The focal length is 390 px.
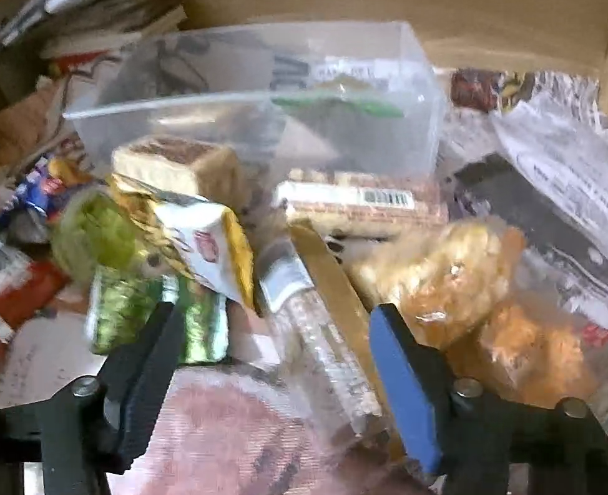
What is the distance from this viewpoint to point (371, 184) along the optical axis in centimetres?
22.2

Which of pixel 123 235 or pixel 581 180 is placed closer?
pixel 123 235

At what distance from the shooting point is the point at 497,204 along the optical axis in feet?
0.776

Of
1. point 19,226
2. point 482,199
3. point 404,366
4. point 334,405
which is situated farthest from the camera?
point 482,199

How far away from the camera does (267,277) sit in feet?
0.540

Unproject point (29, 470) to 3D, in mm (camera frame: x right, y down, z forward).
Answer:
(-129, 113, 129)

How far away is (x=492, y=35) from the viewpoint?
34.2cm

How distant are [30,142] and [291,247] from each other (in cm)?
36.9

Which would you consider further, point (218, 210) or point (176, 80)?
point (176, 80)

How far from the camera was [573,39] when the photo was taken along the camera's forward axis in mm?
310

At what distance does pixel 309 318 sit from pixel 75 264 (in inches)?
5.03

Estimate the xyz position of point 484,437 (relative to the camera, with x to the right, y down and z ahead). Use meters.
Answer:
(0.034, 0.036, 0.061)

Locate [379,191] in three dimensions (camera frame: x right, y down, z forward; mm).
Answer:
(44, -32, 218)

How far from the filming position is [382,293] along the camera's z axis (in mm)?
137

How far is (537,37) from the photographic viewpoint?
0.326 meters

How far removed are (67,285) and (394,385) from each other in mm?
201

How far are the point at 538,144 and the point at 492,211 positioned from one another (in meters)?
0.114

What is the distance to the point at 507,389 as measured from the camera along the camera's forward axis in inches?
4.42

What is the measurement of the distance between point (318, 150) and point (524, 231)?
142mm

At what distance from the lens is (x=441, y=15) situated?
1.123ft

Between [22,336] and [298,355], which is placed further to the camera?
[22,336]

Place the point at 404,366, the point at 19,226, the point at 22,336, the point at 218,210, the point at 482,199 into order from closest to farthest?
the point at 404,366, the point at 218,210, the point at 22,336, the point at 19,226, the point at 482,199
